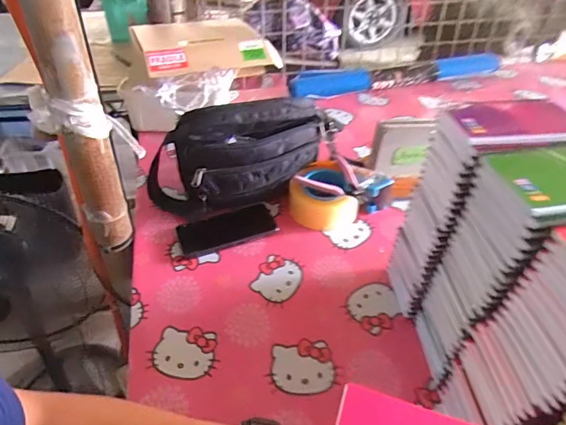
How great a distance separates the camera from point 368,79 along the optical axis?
112.3 cm

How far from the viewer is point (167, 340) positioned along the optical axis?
57.8 centimetres

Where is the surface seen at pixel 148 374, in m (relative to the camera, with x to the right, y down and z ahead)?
(-0.168, 0.202, 0.544)

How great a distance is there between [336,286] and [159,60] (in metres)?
0.546

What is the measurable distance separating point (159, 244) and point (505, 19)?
1.154m

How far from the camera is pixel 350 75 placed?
1.109 meters

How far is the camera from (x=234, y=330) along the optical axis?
0.594m

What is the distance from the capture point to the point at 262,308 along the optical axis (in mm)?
623

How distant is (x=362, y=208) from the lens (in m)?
0.776

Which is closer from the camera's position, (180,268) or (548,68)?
(180,268)

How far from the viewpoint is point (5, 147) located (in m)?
1.864

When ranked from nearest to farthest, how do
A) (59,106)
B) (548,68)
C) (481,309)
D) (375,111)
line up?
(481,309) → (59,106) → (375,111) → (548,68)

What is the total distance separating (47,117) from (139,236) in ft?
0.822

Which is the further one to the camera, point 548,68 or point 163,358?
point 548,68

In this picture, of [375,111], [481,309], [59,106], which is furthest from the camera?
[375,111]

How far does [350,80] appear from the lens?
1.115 meters

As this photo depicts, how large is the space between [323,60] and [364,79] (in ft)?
0.842

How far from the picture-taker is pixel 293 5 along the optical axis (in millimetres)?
1375

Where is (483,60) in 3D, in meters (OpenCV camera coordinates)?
(0.545, -0.415, 1.208)

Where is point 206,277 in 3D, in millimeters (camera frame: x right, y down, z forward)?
(-117, 100, 664)

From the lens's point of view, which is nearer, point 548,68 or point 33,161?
point 548,68

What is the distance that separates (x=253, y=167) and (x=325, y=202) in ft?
0.435

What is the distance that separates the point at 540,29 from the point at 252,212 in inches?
44.13
